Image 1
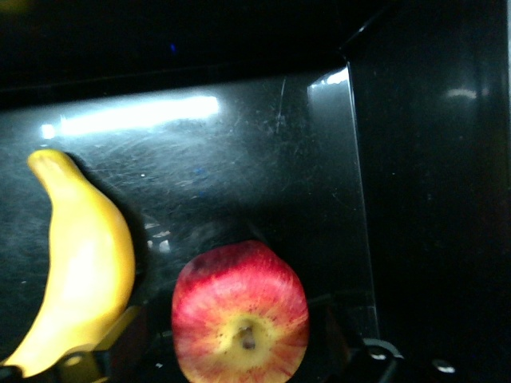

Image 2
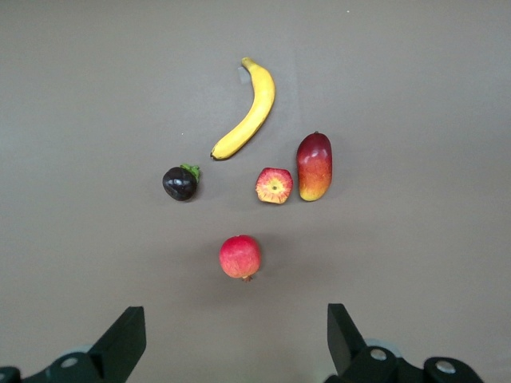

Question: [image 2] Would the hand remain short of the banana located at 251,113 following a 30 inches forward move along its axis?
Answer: no

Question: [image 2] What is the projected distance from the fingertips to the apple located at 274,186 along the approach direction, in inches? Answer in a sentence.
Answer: Only counting the approach direction, the apple located at 274,186 is forward of the fingertip plane by 14.7 inches.

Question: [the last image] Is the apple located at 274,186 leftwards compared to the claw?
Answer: no

